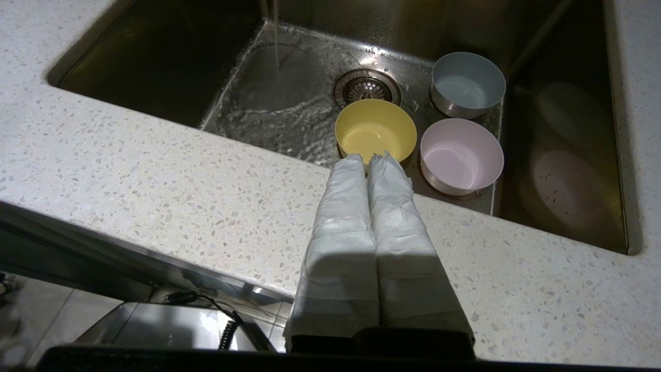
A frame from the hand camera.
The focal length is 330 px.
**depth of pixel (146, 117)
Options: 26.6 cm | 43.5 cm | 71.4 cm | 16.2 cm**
26.6 cm

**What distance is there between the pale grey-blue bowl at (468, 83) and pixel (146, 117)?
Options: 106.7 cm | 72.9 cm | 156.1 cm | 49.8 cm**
49.8 cm

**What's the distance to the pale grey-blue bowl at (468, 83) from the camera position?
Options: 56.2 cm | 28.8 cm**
56.2 cm

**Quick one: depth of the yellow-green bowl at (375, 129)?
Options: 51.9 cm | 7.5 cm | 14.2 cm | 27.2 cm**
51.9 cm

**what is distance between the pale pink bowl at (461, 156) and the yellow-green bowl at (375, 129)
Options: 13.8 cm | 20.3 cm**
13.8 cm

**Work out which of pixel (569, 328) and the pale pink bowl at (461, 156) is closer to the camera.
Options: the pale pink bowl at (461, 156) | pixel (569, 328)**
pixel (569, 328)

